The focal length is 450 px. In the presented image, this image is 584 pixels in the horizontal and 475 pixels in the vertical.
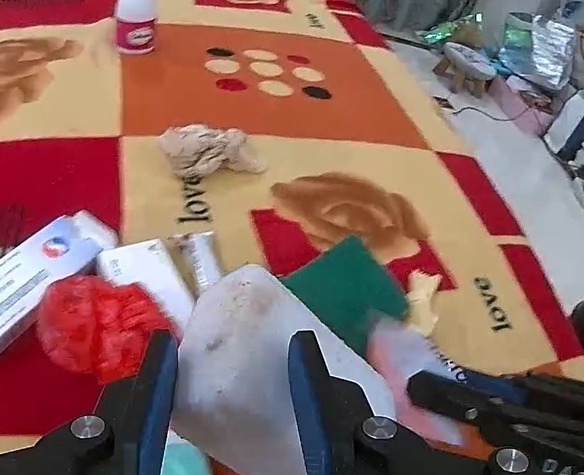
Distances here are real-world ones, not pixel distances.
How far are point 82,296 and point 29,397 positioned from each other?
0.075 meters

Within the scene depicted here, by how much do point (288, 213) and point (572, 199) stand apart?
1.708 meters

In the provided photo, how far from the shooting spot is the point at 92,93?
0.401 m

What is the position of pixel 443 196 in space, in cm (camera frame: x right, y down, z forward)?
(15.5, -4.2, 44.0)

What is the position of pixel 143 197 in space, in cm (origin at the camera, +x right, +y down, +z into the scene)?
(-11.4, -3.1, 33.3)

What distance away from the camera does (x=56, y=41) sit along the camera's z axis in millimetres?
451

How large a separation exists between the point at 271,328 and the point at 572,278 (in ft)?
4.801

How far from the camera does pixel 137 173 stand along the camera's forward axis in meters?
0.348

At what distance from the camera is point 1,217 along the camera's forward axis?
281 millimetres

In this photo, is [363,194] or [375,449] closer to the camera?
[375,449]

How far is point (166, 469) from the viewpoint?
0.629ft

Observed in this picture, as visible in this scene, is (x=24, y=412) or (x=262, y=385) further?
(x=24, y=412)

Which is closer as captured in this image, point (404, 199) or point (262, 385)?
point (262, 385)

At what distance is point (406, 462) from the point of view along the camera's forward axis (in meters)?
0.069

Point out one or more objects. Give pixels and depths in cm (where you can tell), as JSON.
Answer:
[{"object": "soiled white foam block", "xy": [249, 352], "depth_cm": 11.4}, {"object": "red mesh ball", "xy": [100, 323]}, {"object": "pink label", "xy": [136, 36], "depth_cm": 45.4}, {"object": "white medicine box", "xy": [24, 286], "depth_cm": 23.5}, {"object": "crumpled beige rag", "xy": [209, 148], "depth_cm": 35.1}]

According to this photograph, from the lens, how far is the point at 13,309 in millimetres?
223

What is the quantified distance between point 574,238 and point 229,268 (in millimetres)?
1545

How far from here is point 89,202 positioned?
1.034 ft
